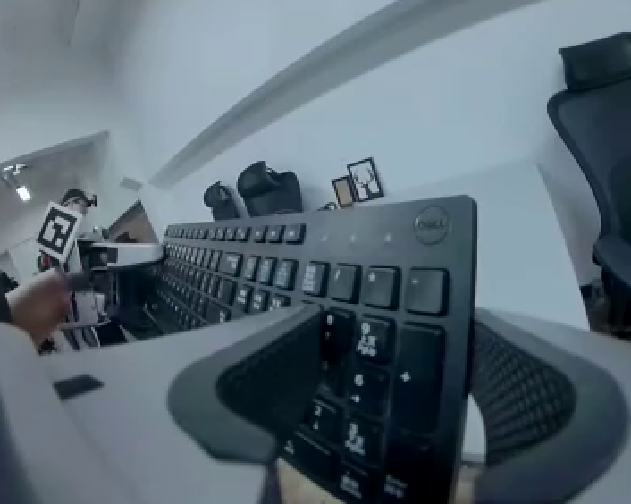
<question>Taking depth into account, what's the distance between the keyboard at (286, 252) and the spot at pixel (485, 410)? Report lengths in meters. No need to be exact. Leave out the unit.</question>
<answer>0.12</answer>
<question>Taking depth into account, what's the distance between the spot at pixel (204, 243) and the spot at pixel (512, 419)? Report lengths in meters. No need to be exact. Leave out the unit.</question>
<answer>0.23</answer>
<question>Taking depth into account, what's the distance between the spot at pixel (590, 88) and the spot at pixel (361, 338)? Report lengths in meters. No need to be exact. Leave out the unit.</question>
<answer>0.75</answer>
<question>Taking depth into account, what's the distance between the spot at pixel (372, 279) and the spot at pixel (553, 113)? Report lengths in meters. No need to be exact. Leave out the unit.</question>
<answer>0.67</answer>
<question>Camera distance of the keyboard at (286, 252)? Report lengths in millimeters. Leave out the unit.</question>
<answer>150</answer>
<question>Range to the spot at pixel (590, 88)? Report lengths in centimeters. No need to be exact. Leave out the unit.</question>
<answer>33</answer>
